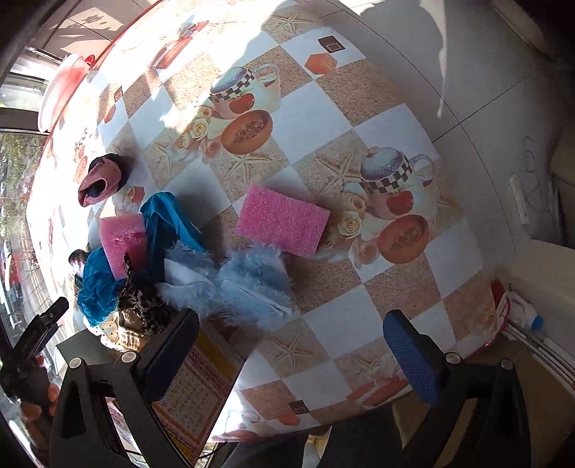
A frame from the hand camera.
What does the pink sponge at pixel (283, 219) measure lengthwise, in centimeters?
approx. 6.9cm
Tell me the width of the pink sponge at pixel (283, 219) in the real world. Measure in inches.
approx. 1.6in
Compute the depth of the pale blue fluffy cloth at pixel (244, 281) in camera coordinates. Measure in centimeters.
approx. 17.4cm
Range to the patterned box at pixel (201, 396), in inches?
approx. 5.8in
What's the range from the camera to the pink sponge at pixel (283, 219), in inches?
approx. 7.0in
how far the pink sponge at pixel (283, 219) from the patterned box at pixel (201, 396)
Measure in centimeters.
approx. 16.8cm
